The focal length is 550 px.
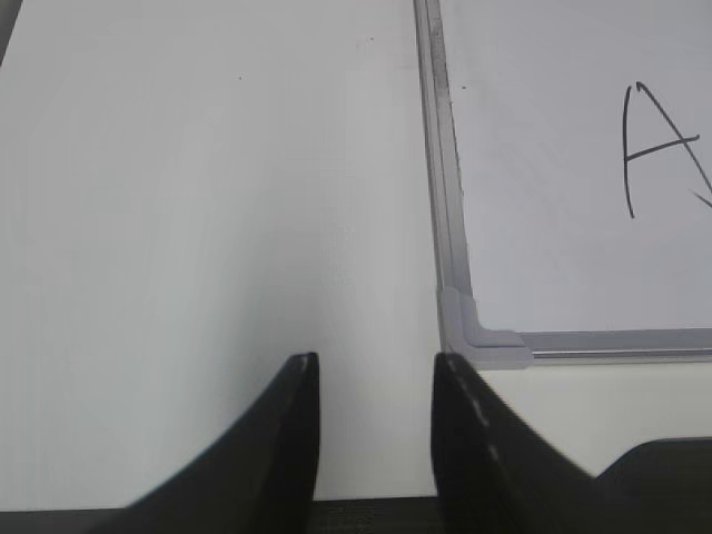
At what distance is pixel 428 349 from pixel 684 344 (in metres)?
0.144

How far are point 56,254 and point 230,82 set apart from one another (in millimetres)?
174

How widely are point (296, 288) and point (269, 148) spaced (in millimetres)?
111

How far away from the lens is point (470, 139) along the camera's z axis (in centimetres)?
38.3

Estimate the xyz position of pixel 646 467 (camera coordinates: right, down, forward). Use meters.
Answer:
(0.153, 0.116, 0.291)

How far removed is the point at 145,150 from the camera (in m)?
0.393

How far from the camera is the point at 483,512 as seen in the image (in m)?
0.075

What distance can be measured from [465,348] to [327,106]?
0.204 m

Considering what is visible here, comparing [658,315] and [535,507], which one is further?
[658,315]

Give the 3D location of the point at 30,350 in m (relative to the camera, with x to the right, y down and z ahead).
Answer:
(-0.195, 0.061, 0.330)

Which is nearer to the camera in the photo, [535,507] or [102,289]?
[535,507]

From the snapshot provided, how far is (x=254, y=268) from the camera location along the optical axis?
1.146 ft

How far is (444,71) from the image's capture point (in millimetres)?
411

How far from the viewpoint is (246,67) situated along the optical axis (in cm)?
42.5

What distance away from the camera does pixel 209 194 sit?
37.5 centimetres

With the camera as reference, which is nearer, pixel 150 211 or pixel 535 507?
pixel 535 507

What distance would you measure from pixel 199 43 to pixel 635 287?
36.2 centimetres

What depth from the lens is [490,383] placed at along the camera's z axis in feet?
1.030

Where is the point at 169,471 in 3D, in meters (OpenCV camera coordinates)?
(-0.101, 0.120, 0.299)

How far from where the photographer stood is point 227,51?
1.421 feet

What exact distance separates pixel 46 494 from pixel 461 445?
0.293 metres
